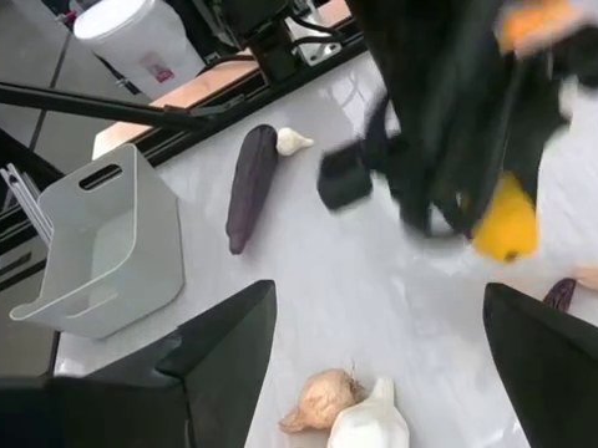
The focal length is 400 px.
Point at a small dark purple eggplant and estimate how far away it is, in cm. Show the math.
Pixel: (257, 166)
Endpoints: (233, 184), (266, 194)
Size in pixels = sqrt((266 - 233)**2 + (194 - 184)**2) = 34 px
True size ~ 3.7 cm
Depth = focal length * true size / size in pixels = 400 * 3.7 / 34 = 43.5 cm
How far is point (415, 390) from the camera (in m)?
0.293
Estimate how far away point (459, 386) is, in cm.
28.4
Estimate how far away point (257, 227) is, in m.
0.440
